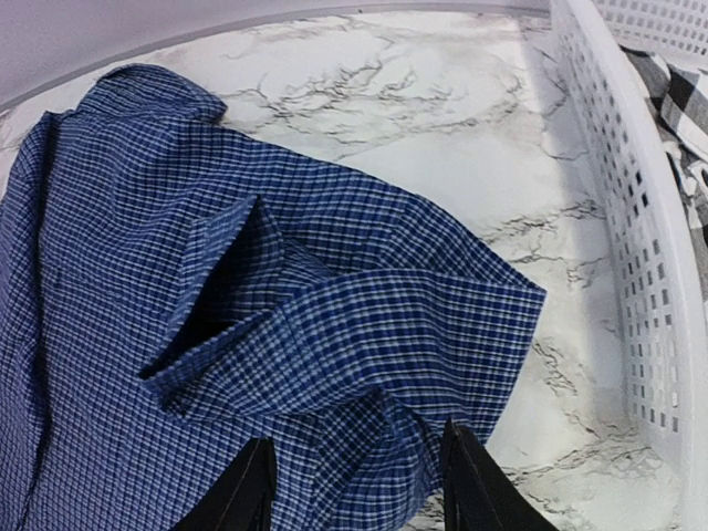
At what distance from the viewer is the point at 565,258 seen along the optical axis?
200 millimetres

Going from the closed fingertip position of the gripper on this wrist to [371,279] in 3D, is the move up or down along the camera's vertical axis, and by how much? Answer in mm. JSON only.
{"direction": "up", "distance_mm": 45}

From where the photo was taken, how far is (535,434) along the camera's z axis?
179mm

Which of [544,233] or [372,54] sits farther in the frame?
[372,54]

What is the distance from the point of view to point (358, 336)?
156 millimetres

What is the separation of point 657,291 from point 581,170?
0.116m

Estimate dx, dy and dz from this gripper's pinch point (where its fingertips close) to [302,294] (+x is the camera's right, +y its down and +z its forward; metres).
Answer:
(-0.019, -0.038, 0.070)

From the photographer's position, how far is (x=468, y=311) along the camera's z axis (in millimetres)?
182

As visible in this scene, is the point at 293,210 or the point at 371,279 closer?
the point at 371,279

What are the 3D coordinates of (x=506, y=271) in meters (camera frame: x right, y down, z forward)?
(0.091, 0.005, 0.203)

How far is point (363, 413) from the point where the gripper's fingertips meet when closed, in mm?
99

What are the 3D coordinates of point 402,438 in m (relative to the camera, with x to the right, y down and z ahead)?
(0.025, 0.077, 0.155)

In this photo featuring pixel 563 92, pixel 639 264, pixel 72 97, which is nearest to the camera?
pixel 639 264

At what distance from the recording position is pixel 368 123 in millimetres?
244

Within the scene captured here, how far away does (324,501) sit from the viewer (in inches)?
6.95

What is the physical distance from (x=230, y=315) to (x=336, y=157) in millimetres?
122

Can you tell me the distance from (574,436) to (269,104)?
29.9 centimetres

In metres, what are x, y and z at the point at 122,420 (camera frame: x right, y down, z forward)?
(-0.154, 0.109, 0.217)

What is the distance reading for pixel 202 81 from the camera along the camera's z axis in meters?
0.284

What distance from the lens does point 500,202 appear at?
0.216m

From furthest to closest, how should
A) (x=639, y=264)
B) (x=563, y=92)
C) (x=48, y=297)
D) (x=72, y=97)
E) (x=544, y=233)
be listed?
1. (x=72, y=97)
2. (x=48, y=297)
3. (x=563, y=92)
4. (x=544, y=233)
5. (x=639, y=264)

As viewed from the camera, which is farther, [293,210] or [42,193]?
[42,193]

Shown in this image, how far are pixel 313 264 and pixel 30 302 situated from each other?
0.249 metres

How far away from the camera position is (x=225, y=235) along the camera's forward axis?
0.178 metres

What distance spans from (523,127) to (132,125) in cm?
28.2

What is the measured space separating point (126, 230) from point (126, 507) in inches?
8.00

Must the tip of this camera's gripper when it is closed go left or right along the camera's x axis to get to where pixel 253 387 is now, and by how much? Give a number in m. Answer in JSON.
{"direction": "left", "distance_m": 0.045}
